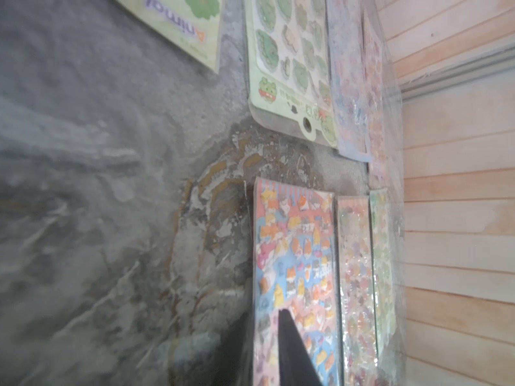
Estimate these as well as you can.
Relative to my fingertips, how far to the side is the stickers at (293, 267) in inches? Right: 0.6 inches.
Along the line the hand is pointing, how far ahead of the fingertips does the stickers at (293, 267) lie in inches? 1.3 inches.
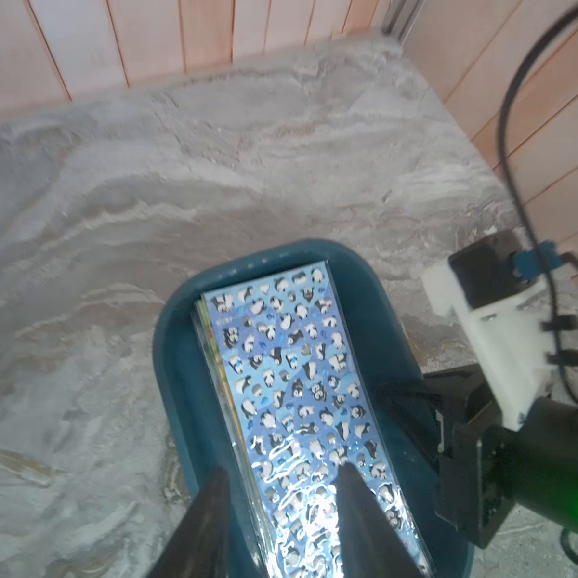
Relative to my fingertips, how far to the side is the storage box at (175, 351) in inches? Left: 2.9 inches.
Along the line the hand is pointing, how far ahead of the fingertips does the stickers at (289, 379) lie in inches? 4.4 inches.
